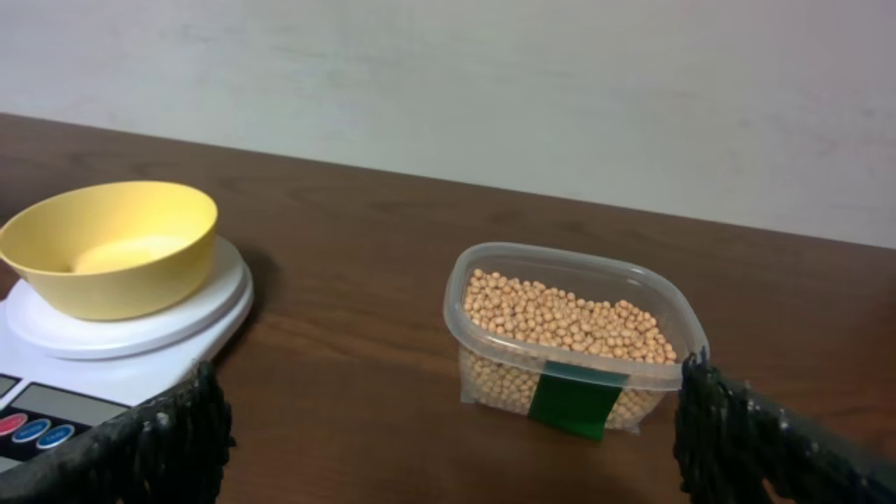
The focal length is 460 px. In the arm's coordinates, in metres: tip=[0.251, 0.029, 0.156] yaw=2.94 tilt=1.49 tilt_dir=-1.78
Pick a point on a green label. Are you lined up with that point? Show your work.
Green label: at (574, 401)
Where the gripper would land if lowered straight down: below the picture
Offset right in the picture ≈ 0.085 m
Offset up in the picture ≈ 0.122 m
Picture right, in the arm's axes = (cos(yaw), sin(yaw)) = (cos(2.94), sin(2.94)) = (-0.980, 0.200)
Picture up, in the arm's axes = (-sin(yaw), cos(yaw)) = (-0.200, -0.980)
Move = offset right · picture right + offset up · picture up = 0.085 · (-0.980, 0.200) + 0.122 · (-0.200, -0.980) = (-0.108, -0.103) m
Target = tip + move = (0.251, 0.029) + (-0.108, -0.103) = (0.143, -0.074) m
Length of the move = √((-0.108)² + (-0.103)²) = 0.149 m
Lined up (within 0.02 m)? 0.149 ≥ 0.02, so no
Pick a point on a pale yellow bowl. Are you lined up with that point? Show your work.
Pale yellow bowl: at (107, 245)
Where the gripper would land if lowered straight down: below the picture
Offset right in the picture ≈ -0.231 m
Offset up in the picture ≈ 0.209 m
Picture right, in the arm's axes = (cos(yaw), sin(yaw)) = (cos(2.94), sin(2.94)) = (-0.980, 0.200)
Picture up, in the arm's axes = (-sin(yaw), cos(yaw)) = (-0.200, -0.980)
Move = offset right · picture right + offset up · picture up = -0.231 · (-0.980, 0.200) + 0.209 · (-0.200, -0.980) = (0.185, -0.251) m
Target = tip + move = (0.251, 0.029) + (0.185, -0.251) = (0.436, -0.222) m
Length of the move = √(0.185² + (-0.251)²) = 0.312 m
Lined up (within 0.02 m)? 0.312 ≥ 0.02, so no
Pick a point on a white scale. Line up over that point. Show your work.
White scale: at (86, 368)
Where the gripper would land if lowered straight down: below the picture
Offset right in the picture ≈ -0.197 m
Offset up in the picture ≈ 0.125 m
Picture right, in the arm's axes = (cos(yaw), sin(yaw)) = (cos(2.94), sin(2.94)) = (-0.980, 0.200)
Picture up, in the arm's axes = (-sin(yaw), cos(yaw)) = (-0.200, -0.980)
Move = offset right · picture right + offset up · picture up = -0.197 · (-0.980, 0.200) + 0.125 · (-0.200, -0.980) = (0.168, -0.162) m
Target = tip + move = (0.251, 0.029) + (0.168, -0.162) = (0.419, -0.133) m
Length of the move = √(0.168² + (-0.162)²) = 0.233 m
Lined up already (within 0.02 m)? 0.233 ≥ 0.02, so no
